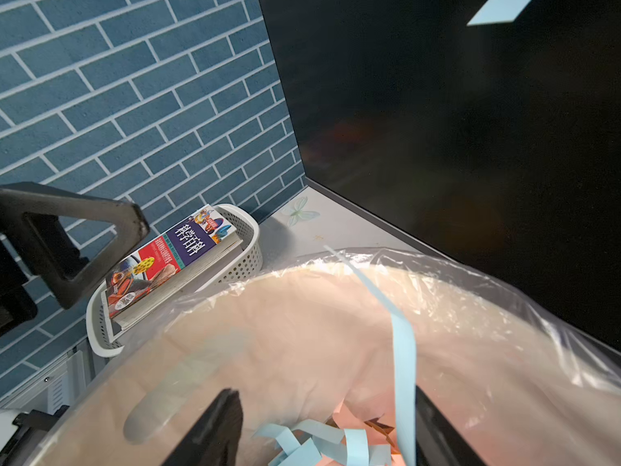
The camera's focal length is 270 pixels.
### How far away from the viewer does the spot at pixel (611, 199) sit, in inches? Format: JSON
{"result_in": 5.9}

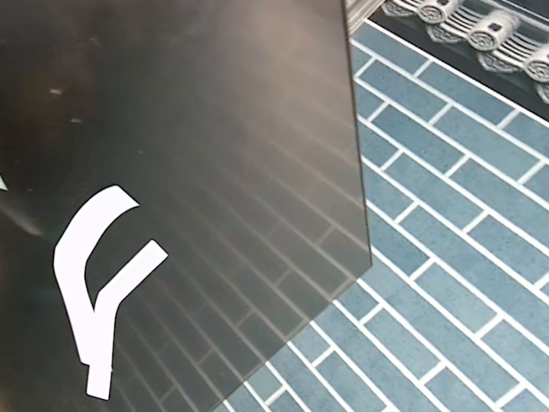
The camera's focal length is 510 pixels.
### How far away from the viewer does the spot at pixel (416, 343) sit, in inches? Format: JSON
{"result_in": 28.9}

